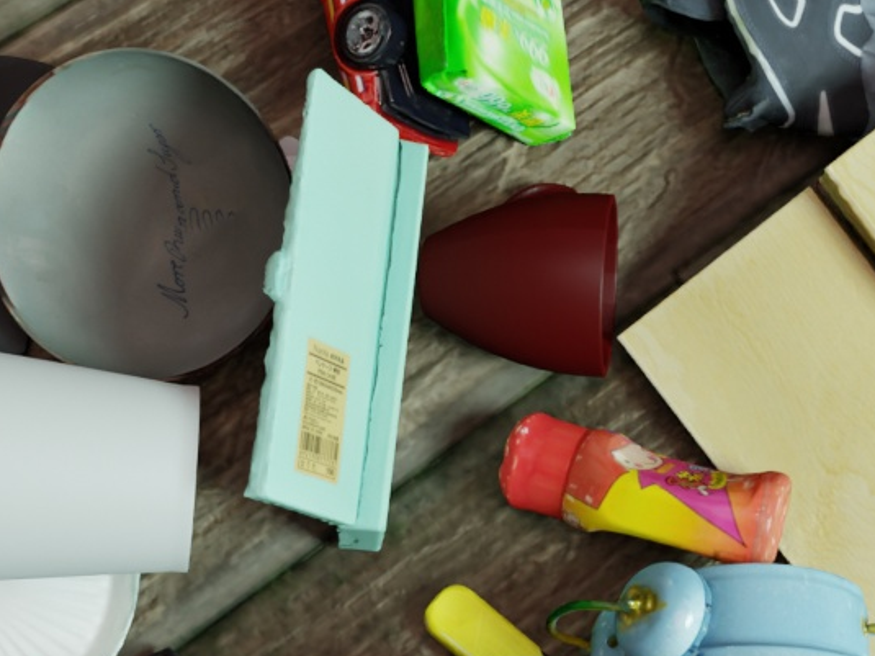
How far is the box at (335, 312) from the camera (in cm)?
66.9
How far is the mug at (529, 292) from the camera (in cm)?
72.4
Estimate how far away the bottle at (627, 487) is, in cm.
70.8
